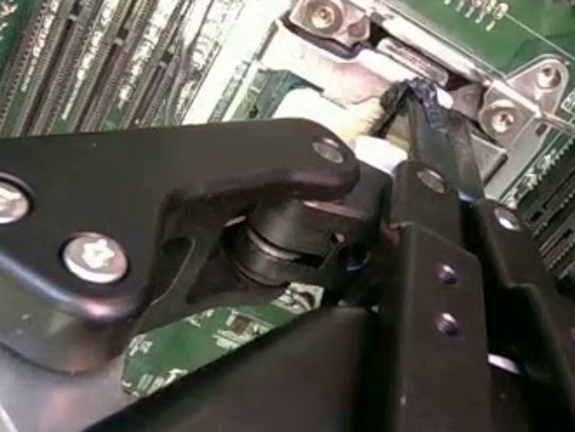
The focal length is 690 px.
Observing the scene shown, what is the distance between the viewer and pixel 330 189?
11.1cm

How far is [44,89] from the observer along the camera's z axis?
0.528 ft

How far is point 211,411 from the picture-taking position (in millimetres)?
70

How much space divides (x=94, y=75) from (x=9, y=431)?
0.10 metres

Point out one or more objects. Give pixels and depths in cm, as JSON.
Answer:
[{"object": "cpu", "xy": [333, 110], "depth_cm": 15.3}]

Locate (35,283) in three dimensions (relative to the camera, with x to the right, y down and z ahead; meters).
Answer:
(-0.024, 0.006, 0.070)

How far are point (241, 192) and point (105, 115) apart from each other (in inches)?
2.99

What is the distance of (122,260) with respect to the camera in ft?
0.25

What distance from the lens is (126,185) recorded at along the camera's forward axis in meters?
0.09

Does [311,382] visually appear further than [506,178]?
No

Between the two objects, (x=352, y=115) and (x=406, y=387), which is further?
(x=352, y=115)

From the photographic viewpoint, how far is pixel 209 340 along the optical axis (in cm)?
20.7

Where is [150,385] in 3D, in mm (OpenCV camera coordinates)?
(-41, 52, 220)

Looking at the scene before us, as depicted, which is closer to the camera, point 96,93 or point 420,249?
point 420,249

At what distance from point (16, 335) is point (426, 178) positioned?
7.4cm

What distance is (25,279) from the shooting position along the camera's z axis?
7.0 centimetres

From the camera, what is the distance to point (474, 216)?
0.12 meters

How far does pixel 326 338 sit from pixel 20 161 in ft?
0.14
